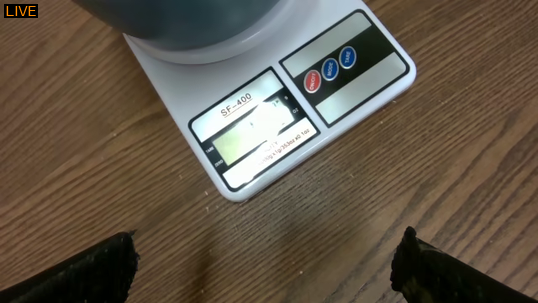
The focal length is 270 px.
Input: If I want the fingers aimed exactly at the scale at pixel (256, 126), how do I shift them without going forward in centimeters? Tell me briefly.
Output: Just 0.8 cm left and 0.9 cm up.
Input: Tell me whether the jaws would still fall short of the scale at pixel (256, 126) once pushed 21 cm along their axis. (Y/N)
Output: N
